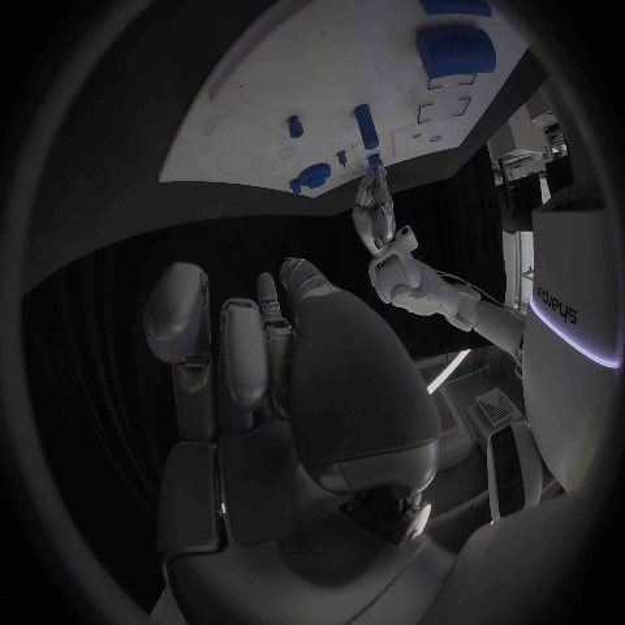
Q1. In this image, is pixel column 233, row 156 over 7 cm away from the camera?
A1. Yes.

Q2. Find the distance between pixel column 270, row 133 and the camera. Use centimetres.
A2. 15.0 cm.

Q3. Give the 3D distance separating pixel column 238, row 166 and pixel column 223, row 132. Use centimetres.
A3. 6.8 cm.

Q4. Is pixel column 333, row 142 more than 8.9 cm from where the picture was taken?
A4. Yes.

Q5. Depth difference? pixel column 350, row 263 vs. pixel column 223, row 132. Use centimetres.
A5. 95.2 cm.

